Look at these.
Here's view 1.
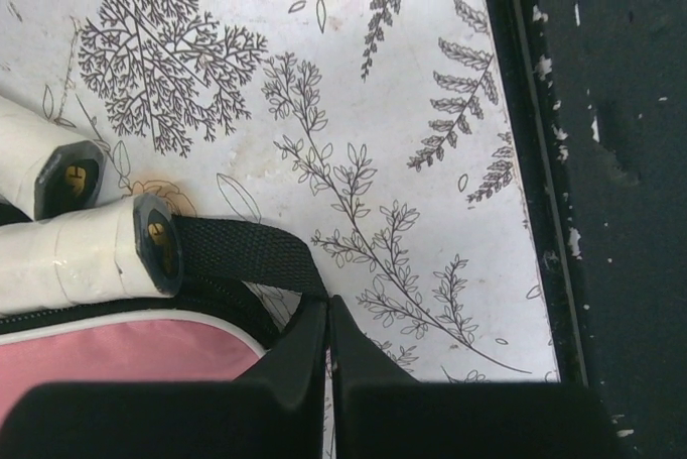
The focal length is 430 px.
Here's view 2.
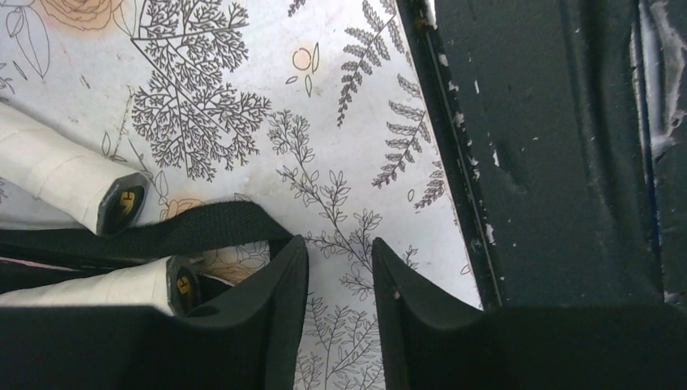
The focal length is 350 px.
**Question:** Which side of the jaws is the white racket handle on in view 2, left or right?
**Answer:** left

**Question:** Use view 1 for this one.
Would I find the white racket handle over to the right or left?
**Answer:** left

